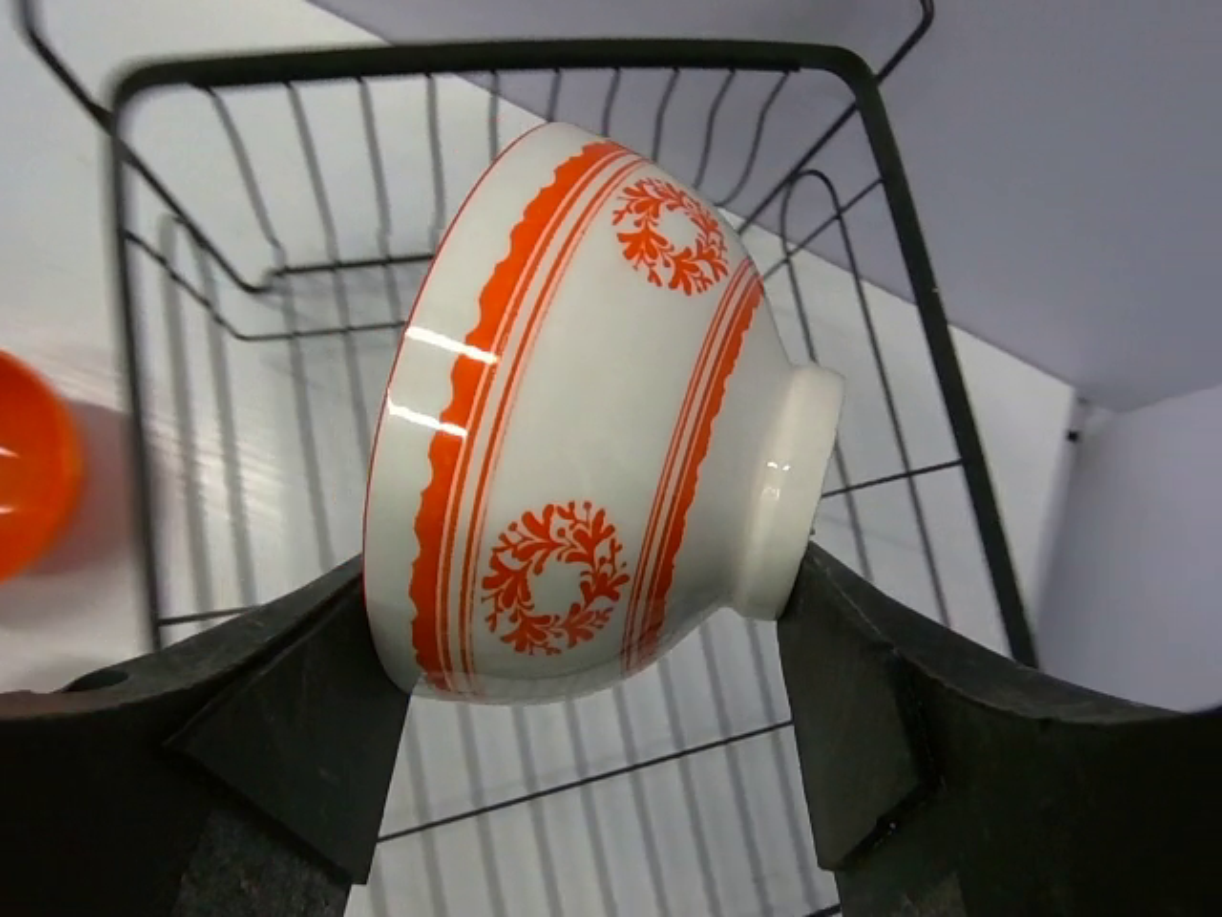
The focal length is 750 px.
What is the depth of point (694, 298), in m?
0.110
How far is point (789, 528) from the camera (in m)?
0.119
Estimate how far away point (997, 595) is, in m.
0.307
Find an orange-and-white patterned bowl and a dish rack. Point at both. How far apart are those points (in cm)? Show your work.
Orange-and-white patterned bowl: pixel (604, 444), depth: about 10.0 cm
Dish rack: pixel (273, 243), depth: about 40.7 cm
Difference across the image: about 22.1 cm
Depth difference = 40.7 - 10.0 = 30.7 cm
Total distance = sqrt(difference across the image^2 + depth difference^2) = sqrt(22.1^2 + 30.7^2) = 37.8 cm
